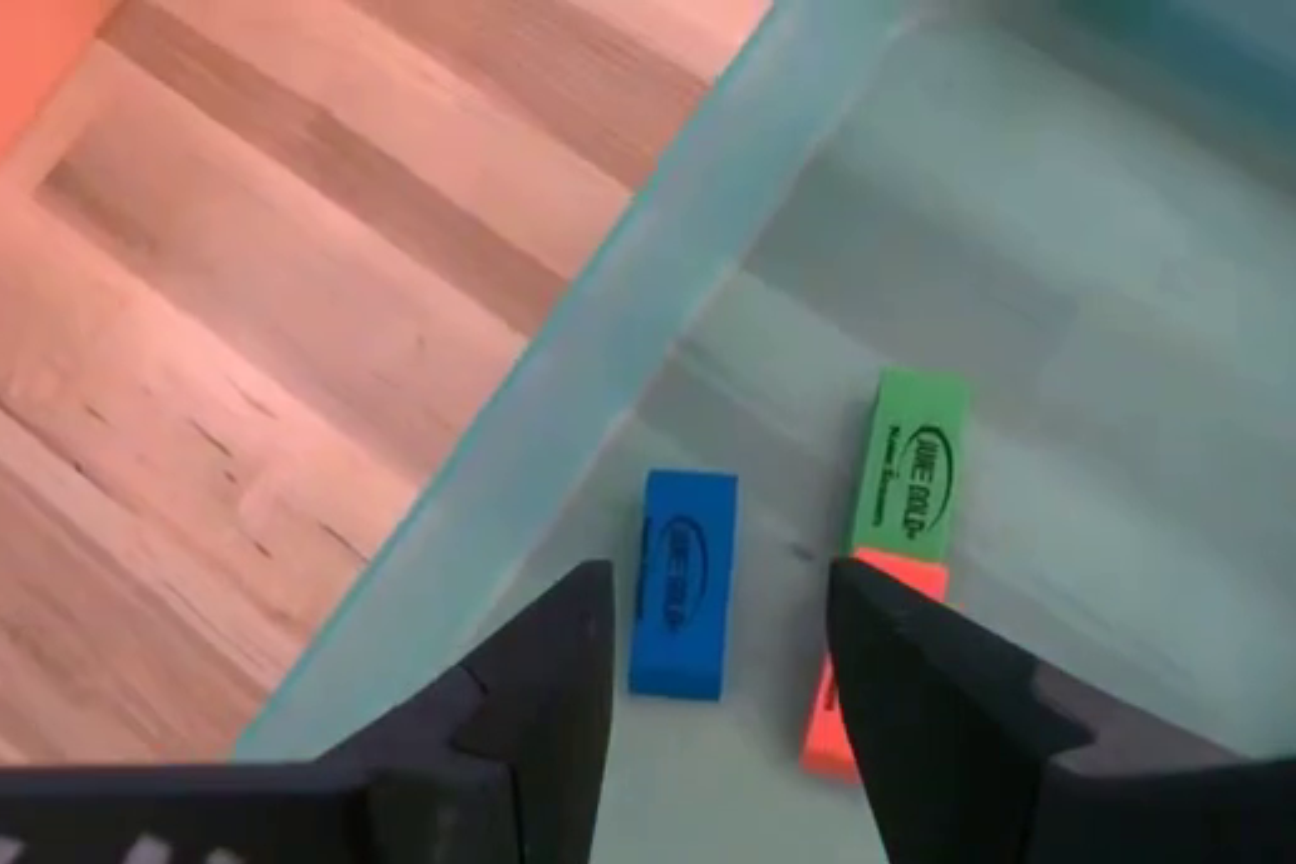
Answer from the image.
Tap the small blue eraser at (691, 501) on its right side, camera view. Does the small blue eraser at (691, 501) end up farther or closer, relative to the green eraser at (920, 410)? farther
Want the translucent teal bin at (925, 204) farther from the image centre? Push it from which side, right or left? left
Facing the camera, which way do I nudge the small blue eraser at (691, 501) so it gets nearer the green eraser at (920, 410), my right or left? left
